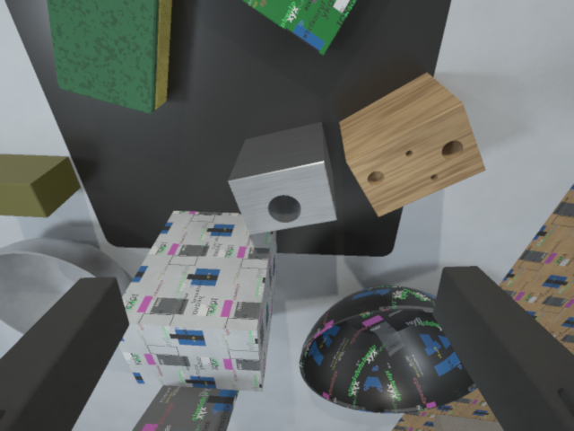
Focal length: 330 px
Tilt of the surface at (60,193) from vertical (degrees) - 0°
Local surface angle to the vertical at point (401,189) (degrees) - 90°
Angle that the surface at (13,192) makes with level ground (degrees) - 0°
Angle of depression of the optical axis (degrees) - 54°
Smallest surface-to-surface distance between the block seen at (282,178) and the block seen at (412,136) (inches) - 0.5 in
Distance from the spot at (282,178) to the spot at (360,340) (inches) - 10.4 in
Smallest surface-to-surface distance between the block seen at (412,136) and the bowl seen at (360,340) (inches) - 3.5 in
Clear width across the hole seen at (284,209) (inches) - 0.9 in
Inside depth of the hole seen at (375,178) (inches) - 0.3 in
